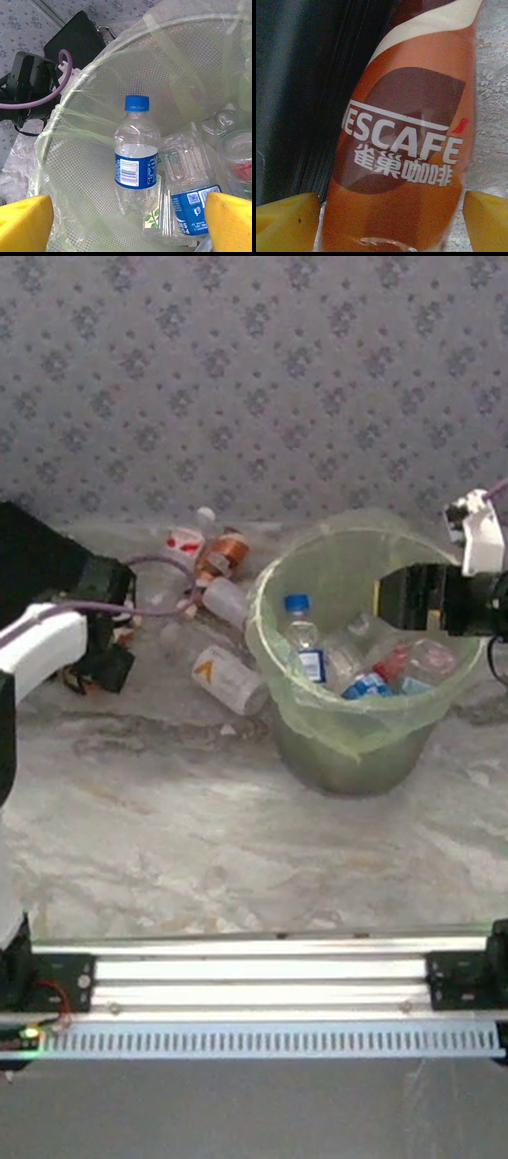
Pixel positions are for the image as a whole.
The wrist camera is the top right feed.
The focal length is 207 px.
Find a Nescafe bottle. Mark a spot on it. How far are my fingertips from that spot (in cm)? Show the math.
Where the fingertips would meet: at (390, 203), depth ≈ 9.3 cm
Nescafe bottle: at (406, 157), depth ≈ 7.2 cm
Forward = object depth - fingertip depth = 7.2 - 9.3 = -2.1 cm
Right of the fingertips ≈ 0.5 cm
Down from the fingertips ≈ -2.4 cm
Total distance = √(forward² + right² + down²) = √((-2.1)² + 0.5² + (-2.4)²) = 3.2 cm
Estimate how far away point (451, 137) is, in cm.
7.5
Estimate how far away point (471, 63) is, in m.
0.076
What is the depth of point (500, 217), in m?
0.065
